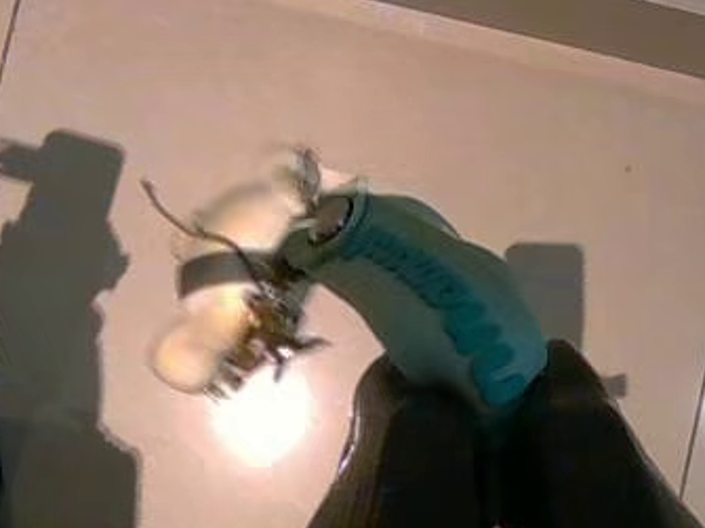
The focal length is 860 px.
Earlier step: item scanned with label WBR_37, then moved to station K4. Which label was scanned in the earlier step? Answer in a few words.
Label WBR_37
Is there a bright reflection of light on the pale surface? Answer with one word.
Yes
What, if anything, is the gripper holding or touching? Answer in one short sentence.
The gripper is holding a curved teal item with a ribbed strip and a blurry bundle attached to its far end.
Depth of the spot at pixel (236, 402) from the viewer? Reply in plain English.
Roughly 64.9 cm.
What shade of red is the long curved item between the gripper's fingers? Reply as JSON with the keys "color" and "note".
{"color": "teal", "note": "The curved item is teal, not red."}
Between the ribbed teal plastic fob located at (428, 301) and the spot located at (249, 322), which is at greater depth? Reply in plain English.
I think the spot located at (249, 322).
